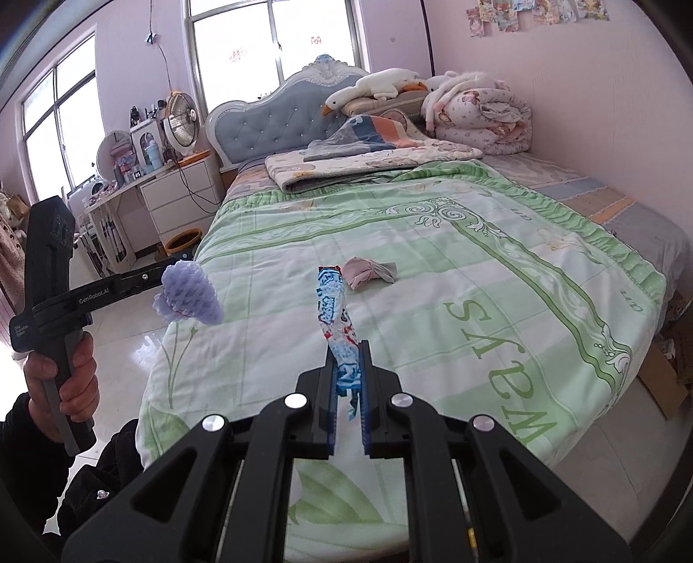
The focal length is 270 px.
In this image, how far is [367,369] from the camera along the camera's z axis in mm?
100

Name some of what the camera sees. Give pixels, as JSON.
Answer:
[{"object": "cardboard box", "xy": [663, 381]}]

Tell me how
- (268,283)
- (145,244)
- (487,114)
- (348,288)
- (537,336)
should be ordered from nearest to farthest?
(537,336), (348,288), (268,283), (487,114), (145,244)

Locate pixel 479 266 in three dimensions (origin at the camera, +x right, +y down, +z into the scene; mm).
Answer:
(221, -26, 412)

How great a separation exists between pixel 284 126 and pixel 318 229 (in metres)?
1.647

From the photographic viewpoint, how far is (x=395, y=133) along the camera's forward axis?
1381 millimetres

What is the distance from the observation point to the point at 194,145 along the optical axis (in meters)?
1.632

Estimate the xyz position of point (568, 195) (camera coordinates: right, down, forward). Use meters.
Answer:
(0.818, -0.318, 0.695)

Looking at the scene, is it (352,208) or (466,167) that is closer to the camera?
(352,208)

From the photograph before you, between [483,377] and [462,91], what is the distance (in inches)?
60.24

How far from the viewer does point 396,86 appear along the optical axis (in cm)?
148.0

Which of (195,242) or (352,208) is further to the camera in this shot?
(195,242)

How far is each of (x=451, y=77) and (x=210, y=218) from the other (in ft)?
6.934

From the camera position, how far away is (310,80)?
164.2 cm

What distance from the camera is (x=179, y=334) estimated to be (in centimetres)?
34.9

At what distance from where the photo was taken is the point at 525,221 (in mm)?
536

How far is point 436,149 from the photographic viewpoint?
1093 mm

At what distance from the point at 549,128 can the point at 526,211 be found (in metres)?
1.169
